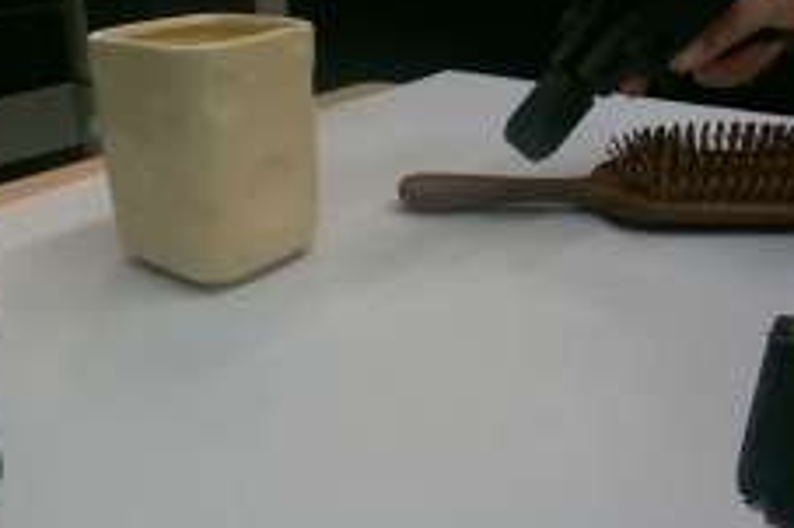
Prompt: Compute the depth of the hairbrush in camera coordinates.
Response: approx. 39.5 cm

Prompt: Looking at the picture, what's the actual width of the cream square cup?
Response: approx. 9.9 cm

